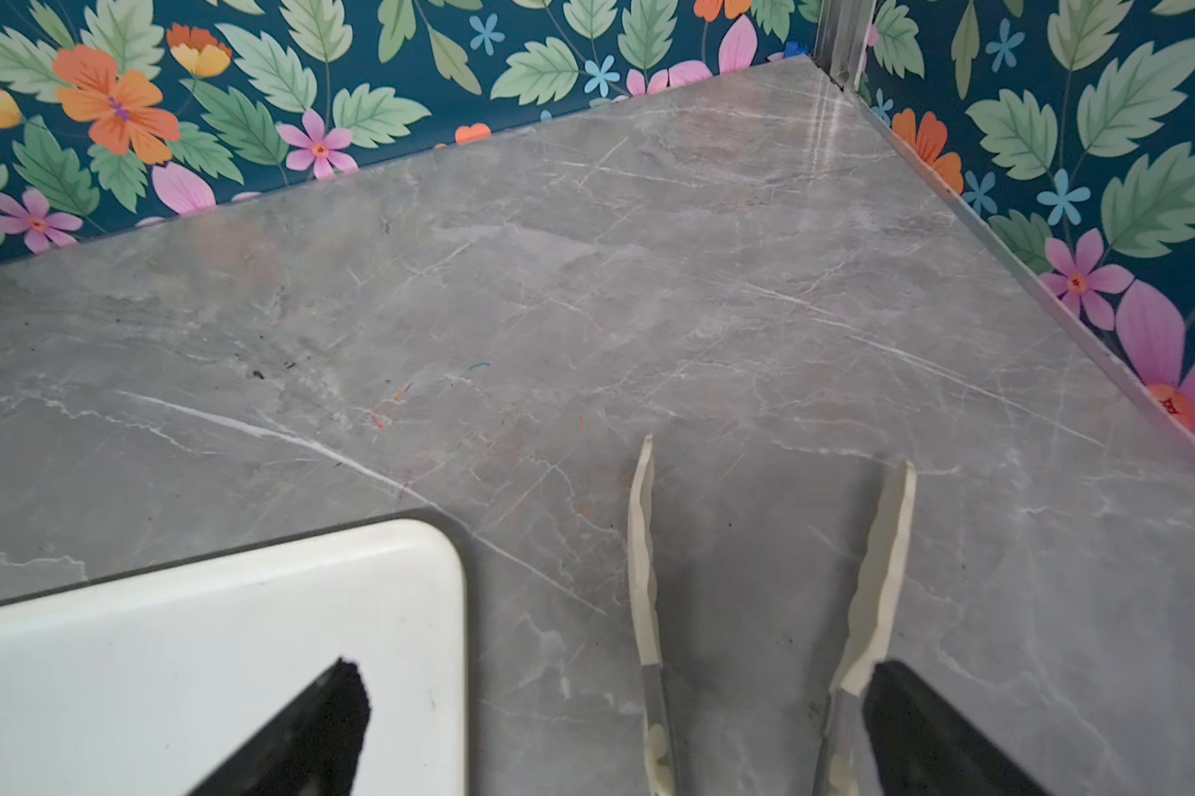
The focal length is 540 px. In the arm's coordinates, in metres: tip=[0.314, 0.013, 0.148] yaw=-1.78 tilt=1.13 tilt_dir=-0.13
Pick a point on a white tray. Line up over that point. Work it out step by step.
White tray: pixel (10, 732)
Spot straight below the gripper: (661, 757)
Error right in the image ~ -0.283 m
Error up in the image ~ 0.015 m
Image right, in the arm's axes = (cos(yaw), sin(yaw)) = (cos(-1.78), sin(-1.78)) = (-0.208, -0.978)
Image up, in the arm's axes = (-sin(yaw), cos(yaw)) = (0.978, -0.208)
Move = error right * image right + error up * image up = -0.283 * (-0.208, -0.978) + 0.015 * (0.978, -0.208) = (0.074, 0.274) m
New position = tip + move = (0.314, 0.013) + (0.074, 0.274) = (0.388, 0.287) m
Distance to move = sqrt(0.074**2 + 0.274**2) = 0.284 m
Lined up already (within 0.02 m)? 0.284 >= 0.02, so no
